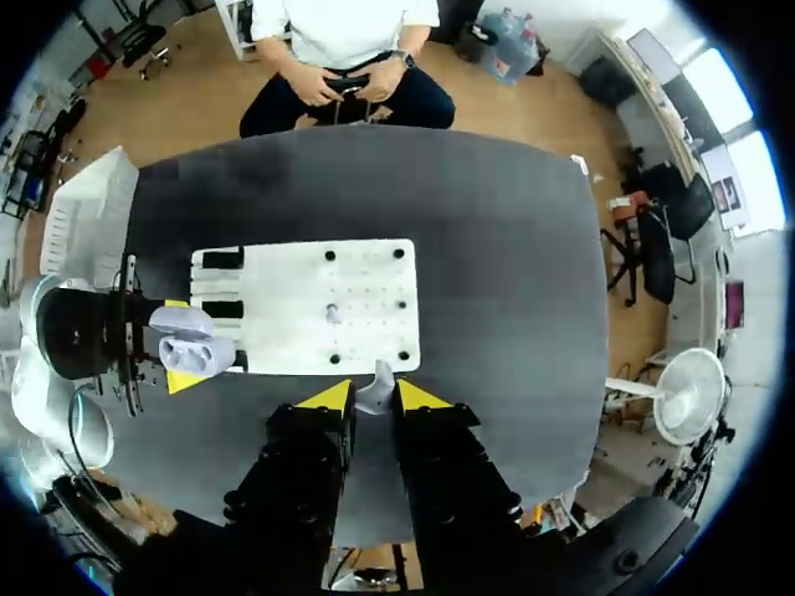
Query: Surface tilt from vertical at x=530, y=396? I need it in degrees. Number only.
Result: 90
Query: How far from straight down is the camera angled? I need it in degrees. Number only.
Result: 9
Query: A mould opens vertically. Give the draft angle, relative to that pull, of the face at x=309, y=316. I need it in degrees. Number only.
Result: 90
